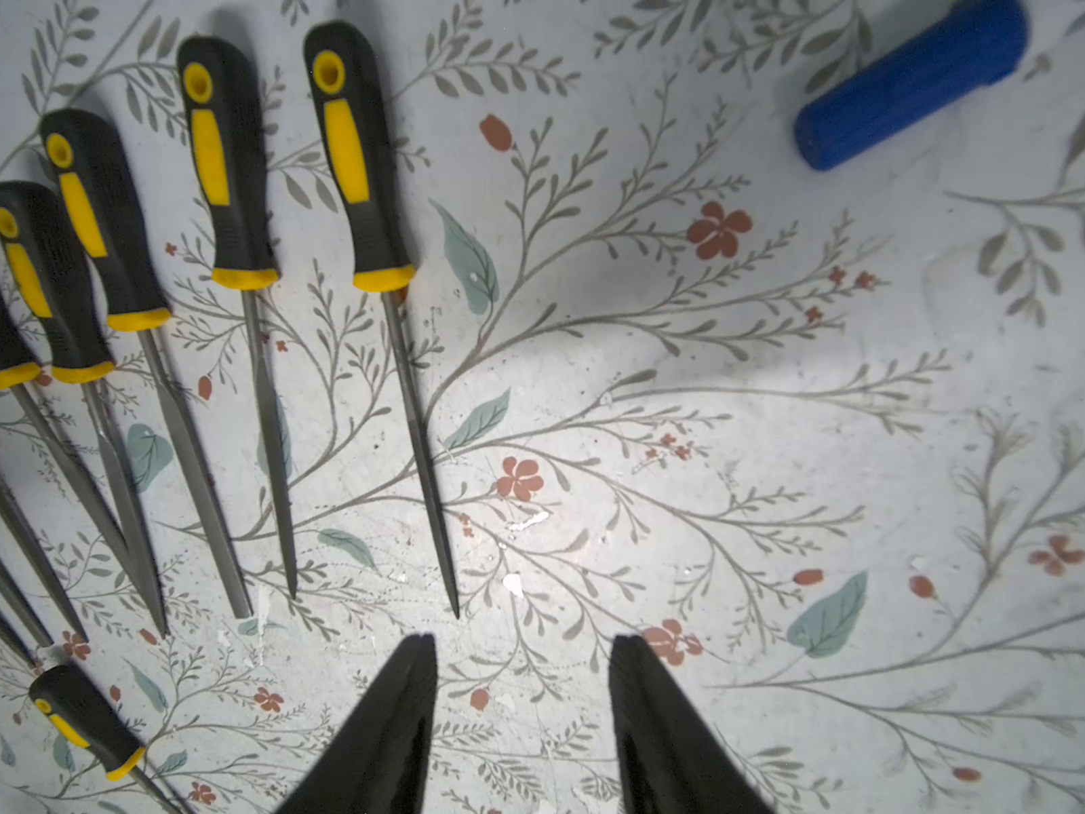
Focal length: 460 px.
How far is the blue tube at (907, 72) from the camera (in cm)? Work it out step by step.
Real size ≈ 1.5 cm
Edges: (895, 49), (929, 114)
Apparent size = √((929 - 895)² + (114 - 49)²) = 73 px
Depth = focal length · real size / apparent size = 460 · 1.5 / 73 = 9.5 cm
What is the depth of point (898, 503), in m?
0.132
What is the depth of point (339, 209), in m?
0.140
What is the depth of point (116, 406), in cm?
17.8
